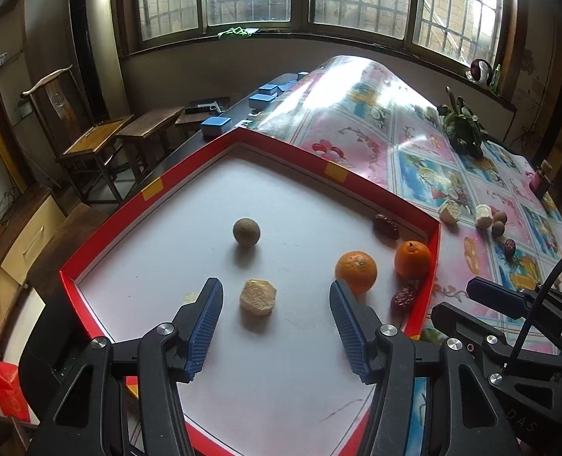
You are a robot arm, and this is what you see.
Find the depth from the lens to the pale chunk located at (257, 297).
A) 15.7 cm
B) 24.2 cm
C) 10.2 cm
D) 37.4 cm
A
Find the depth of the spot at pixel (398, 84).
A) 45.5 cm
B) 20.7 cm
A
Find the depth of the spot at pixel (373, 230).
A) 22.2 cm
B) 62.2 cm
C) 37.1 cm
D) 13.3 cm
A
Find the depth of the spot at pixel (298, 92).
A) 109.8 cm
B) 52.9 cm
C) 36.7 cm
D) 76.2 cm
C
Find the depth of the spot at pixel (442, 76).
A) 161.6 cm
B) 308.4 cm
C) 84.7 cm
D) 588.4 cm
C
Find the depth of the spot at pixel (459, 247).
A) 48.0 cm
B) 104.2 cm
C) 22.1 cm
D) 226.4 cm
C
